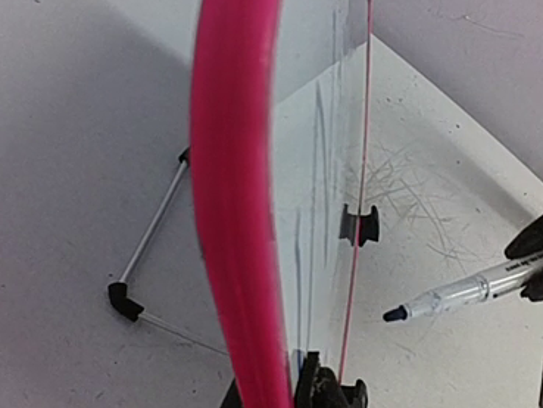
**Question:** Identify whether the marker at (504, 279) is left or right of the gripper in the image.
a. right b. left
**Answer:** a

**Question:** Given the gripper's current pointing direction, how far ahead of the fingertips is the marker at (504, 279)?
a. 10 cm b. 5 cm
**Answer:** b

